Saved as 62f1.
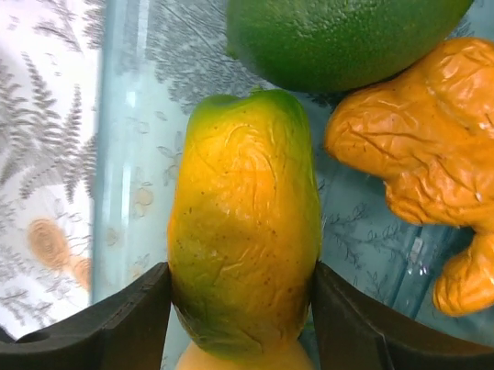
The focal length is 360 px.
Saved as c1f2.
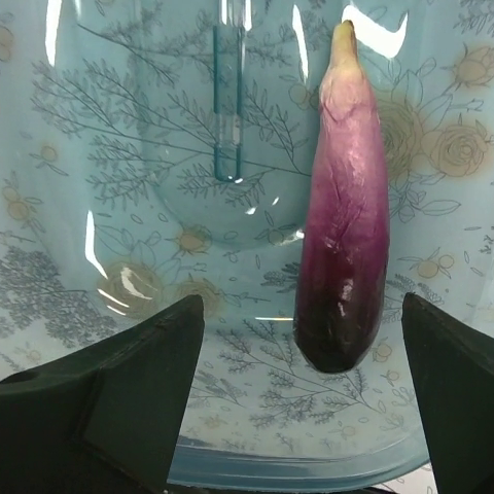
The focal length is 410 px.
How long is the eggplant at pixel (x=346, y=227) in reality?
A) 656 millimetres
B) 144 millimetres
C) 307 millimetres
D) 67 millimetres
B) 144 millimetres
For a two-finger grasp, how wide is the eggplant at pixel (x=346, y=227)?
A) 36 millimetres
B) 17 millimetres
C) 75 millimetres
A) 36 millimetres
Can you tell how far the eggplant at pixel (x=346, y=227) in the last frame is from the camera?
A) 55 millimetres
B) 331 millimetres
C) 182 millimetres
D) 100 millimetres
C) 182 millimetres
